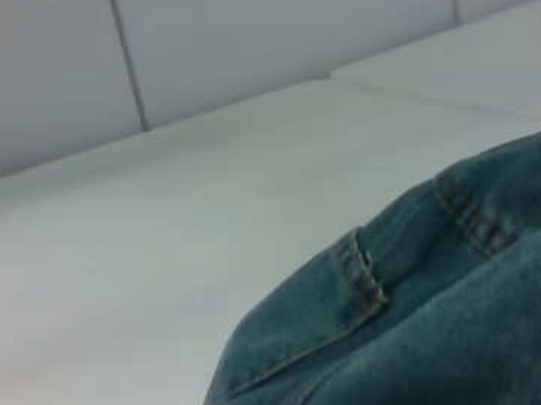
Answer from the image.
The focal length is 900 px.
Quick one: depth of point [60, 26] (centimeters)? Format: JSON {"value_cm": 84.8}
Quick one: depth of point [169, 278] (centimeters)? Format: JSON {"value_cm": 55.5}
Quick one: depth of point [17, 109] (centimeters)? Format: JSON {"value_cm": 85.2}
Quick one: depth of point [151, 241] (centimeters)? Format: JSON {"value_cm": 62.1}
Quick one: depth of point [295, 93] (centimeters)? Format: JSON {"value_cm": 93.2}
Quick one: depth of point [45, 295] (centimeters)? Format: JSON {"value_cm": 57.0}
